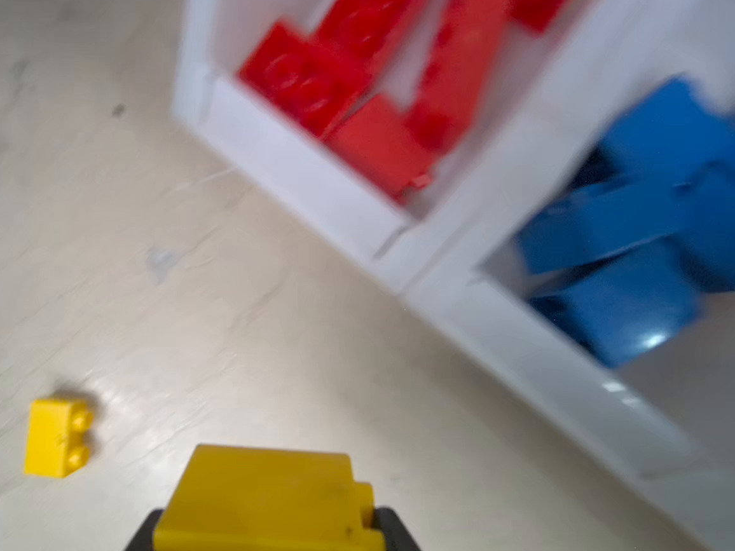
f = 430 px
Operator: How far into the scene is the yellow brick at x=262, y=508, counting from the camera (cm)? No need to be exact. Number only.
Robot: 8
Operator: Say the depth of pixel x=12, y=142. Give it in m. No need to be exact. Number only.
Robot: 0.19
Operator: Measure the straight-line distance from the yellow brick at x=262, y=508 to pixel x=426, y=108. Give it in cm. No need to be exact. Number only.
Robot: 15
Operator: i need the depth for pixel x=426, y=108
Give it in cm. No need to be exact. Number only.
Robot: 18
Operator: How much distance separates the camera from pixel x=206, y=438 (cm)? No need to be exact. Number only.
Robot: 19
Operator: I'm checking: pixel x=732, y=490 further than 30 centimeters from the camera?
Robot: Nope.
